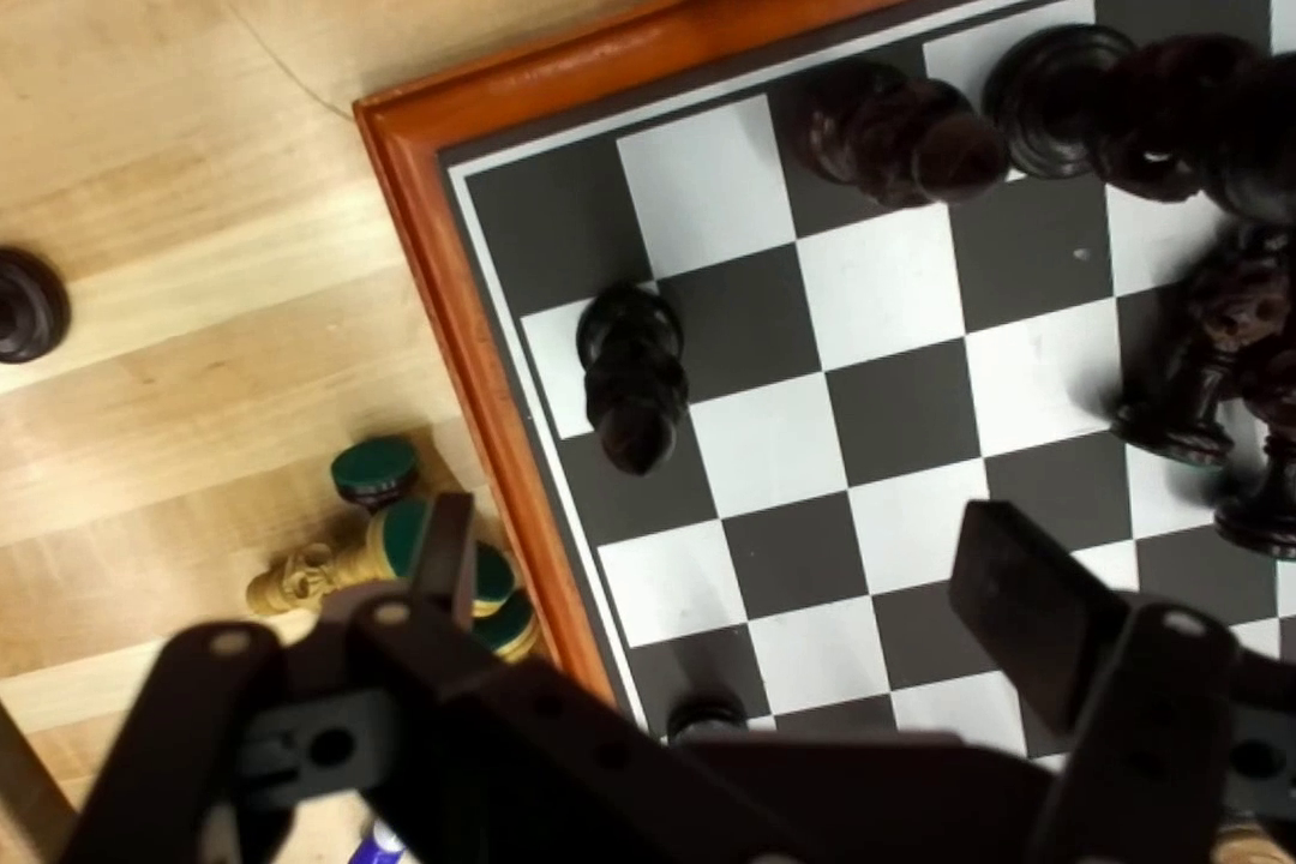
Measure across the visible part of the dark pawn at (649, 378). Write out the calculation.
Actual size ≈ 2.3 cm
Opposite edges: (585, 384), (685, 375)
Size in the image = sqrt((685 - 585)^2 + (384 - 375)^2) = 100 px
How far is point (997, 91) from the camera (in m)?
0.220
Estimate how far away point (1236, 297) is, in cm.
22.1
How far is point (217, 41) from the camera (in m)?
0.247
